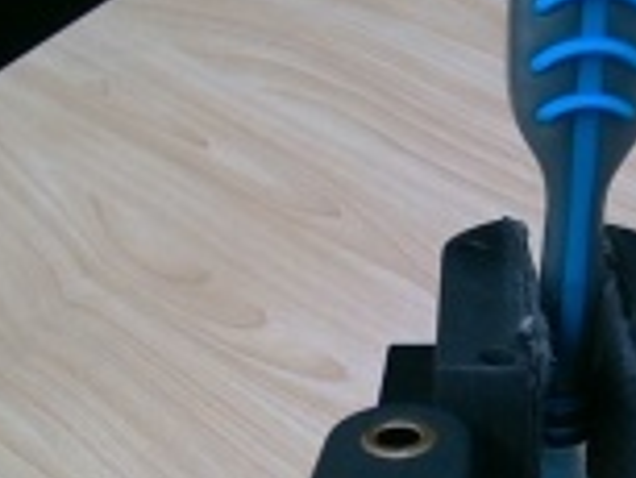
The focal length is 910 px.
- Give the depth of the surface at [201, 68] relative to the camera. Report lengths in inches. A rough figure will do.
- 21 inches
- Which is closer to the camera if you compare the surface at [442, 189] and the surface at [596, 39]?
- The surface at [596, 39]
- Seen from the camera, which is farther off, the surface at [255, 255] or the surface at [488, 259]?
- The surface at [255, 255]
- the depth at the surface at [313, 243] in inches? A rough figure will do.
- 16 inches
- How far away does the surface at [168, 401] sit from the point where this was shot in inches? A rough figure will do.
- 15 inches
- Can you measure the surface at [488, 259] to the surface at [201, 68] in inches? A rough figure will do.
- 18 inches
